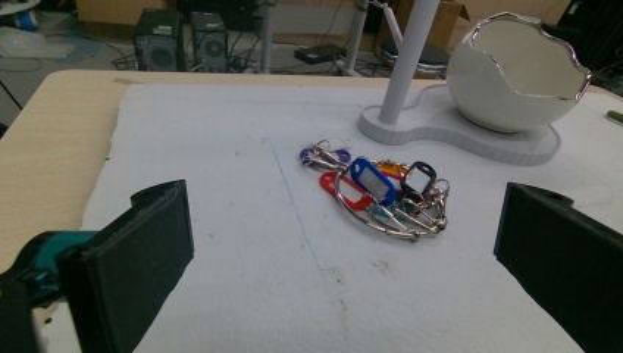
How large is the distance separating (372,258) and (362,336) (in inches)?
2.10

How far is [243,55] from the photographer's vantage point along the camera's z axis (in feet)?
6.704

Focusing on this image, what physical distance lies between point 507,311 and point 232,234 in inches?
7.00

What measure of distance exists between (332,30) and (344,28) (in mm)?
85

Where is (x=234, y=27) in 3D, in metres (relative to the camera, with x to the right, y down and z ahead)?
(-0.539, -1.040, 2.213)

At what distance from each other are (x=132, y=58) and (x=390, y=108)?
207.9cm

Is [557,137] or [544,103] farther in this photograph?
[557,137]

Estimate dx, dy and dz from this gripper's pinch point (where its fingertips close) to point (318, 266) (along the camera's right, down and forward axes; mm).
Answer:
(-6, 49, 85)

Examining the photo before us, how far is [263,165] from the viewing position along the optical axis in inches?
10.50

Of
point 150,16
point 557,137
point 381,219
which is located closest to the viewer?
point 381,219

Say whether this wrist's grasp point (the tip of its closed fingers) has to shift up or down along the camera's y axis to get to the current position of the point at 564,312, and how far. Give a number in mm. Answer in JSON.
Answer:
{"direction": "down", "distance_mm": 23}

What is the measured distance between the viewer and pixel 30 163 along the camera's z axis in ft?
0.837

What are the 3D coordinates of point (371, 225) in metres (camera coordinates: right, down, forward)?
(0.042, 0.035, 0.227)

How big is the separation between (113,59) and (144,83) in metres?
1.864

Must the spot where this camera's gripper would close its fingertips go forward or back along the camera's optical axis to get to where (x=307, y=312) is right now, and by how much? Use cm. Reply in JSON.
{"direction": "forward", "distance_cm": 6.1}

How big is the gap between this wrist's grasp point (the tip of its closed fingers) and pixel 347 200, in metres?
0.132

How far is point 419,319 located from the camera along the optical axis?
0.596ft

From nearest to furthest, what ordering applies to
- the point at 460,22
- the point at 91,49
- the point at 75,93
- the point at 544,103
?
the point at 544,103, the point at 75,93, the point at 91,49, the point at 460,22

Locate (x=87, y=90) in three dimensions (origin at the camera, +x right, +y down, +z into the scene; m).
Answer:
(-0.251, -0.096, 0.354)

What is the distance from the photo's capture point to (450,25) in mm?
2122

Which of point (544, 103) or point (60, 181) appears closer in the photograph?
point (60, 181)

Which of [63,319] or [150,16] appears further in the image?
[150,16]

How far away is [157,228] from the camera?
0.072m

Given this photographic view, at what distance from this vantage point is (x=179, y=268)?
8.3 cm

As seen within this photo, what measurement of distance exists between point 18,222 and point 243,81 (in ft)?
0.937

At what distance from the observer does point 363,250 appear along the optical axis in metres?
0.214

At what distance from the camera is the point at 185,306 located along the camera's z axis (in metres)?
0.167
